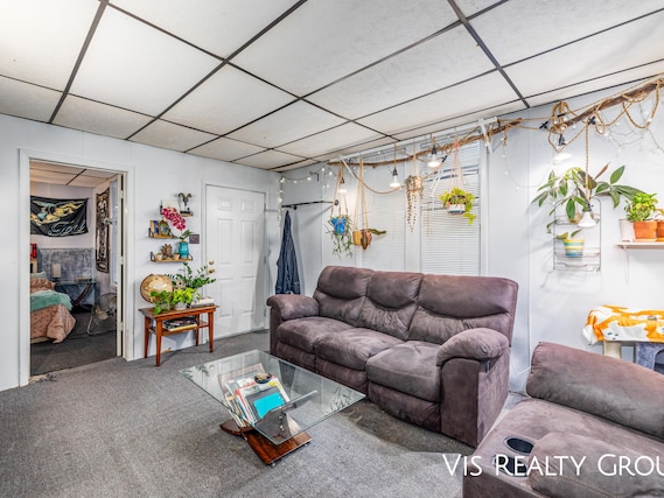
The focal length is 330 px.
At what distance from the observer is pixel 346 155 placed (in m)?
4.20

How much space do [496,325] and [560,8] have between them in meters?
2.04

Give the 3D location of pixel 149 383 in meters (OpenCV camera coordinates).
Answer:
(-1.71, 1.27, 3.11)

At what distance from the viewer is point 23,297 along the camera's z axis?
3047 millimetres

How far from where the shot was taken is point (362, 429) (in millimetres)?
2325

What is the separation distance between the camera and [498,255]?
2987 millimetres

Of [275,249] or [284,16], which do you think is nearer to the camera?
[284,16]

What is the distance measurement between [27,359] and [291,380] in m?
2.61

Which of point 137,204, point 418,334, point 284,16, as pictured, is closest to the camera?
point 284,16

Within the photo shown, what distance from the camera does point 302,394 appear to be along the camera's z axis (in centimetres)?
217

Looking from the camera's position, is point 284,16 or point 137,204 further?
point 137,204

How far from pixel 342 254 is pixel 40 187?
18.6ft

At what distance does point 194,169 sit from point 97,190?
3.21 meters

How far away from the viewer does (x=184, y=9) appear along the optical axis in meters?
1.59

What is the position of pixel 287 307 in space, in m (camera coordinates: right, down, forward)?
(-0.48, 0.63, 3.55)

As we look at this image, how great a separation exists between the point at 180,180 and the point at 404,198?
2.76 m

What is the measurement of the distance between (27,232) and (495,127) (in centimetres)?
443

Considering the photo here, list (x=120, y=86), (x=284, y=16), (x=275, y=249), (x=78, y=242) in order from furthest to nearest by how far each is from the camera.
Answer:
(x=78, y=242)
(x=275, y=249)
(x=120, y=86)
(x=284, y=16)

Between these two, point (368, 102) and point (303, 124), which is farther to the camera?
point (303, 124)

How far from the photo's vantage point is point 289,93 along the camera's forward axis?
8.16 ft

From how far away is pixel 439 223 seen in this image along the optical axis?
3.39 meters

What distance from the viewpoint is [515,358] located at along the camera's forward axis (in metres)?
2.87

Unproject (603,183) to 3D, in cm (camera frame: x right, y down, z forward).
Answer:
(199, -48, 241)
